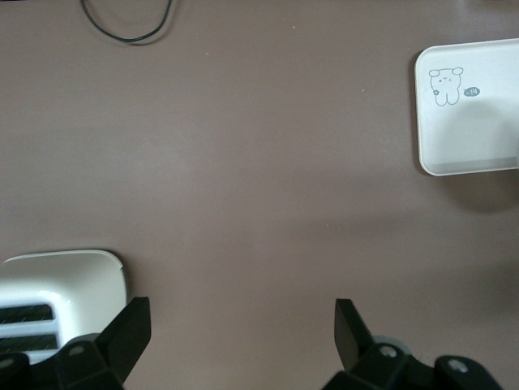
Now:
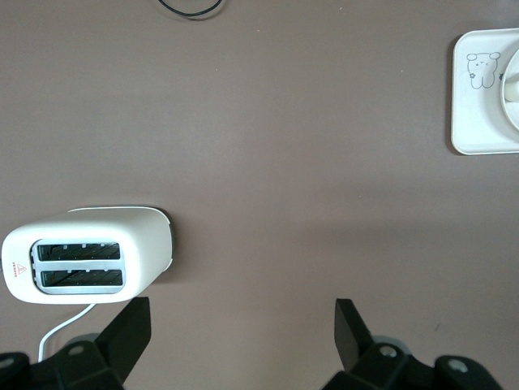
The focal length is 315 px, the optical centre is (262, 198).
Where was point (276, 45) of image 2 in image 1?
[227, 68]
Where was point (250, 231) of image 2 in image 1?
[212, 269]
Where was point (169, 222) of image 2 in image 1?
[122, 265]
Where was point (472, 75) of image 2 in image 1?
[436, 92]
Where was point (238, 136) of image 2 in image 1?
[192, 167]
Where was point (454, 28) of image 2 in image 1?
[414, 43]
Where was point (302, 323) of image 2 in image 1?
[275, 365]
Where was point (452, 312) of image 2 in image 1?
[433, 342]
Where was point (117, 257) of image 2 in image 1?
[52, 318]
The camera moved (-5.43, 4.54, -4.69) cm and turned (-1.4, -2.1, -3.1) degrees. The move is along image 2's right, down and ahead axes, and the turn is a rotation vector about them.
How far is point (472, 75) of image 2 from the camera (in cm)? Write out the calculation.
Same point in image 1: (436, 92)
Lens distortion: small
With the camera's turn undone = (436, 92) rotated by (1.4, 2.1, 3.1) degrees = (459, 91)
Parallax in y = 91 - 75 = 16 px
Pixels from centre = 91 - 198 = -107 px
Depth = (focal length * move down - pixels from centre * move ahead) / parallax = (315 * 4.54 - (-107) * (-4.69)) / 16 = (1430.1 - 501.83) / 16 = 928.27 / 16 = 58.0 cm
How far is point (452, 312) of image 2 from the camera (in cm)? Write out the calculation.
Same point in image 1: (433, 342)
Lens distortion: small
With the camera's turn undone = (433, 342) rotated by (1.4, 2.1, 3.1) degrees = (438, 345)
Parallax in y = 345 - 312 = 33 px
Pixels from centre = 345 - 198 = 147 px
Depth = (focal length * move down - pixels from centre * move ahead) / parallax = (315 * 4.54 - 147 * (-4.69)) / 33 = (1430.1 - (-689.43)) / 33 = 2119.53 / 33 = 64.2 cm
